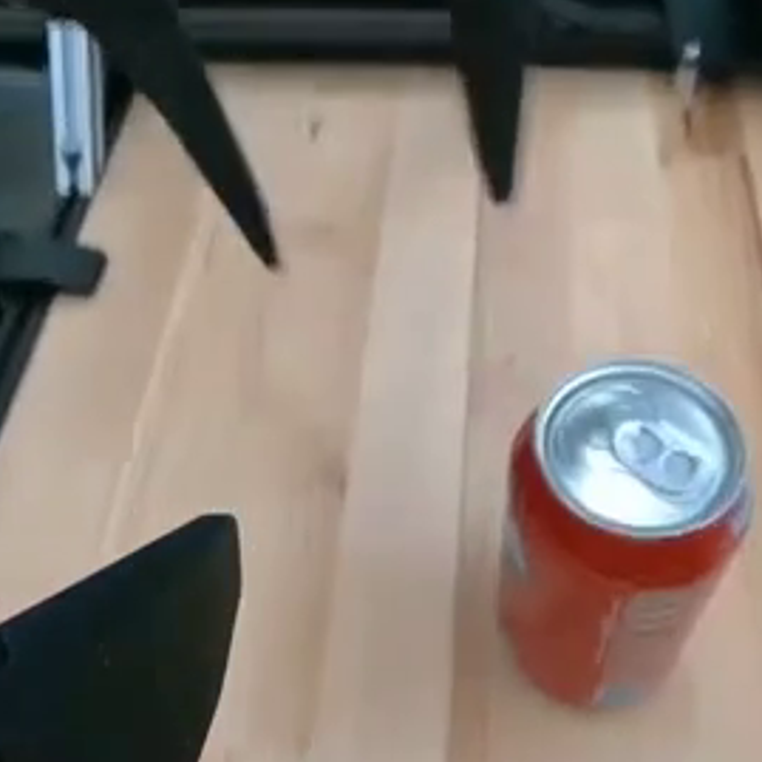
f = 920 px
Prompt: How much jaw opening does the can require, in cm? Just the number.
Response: 6.1

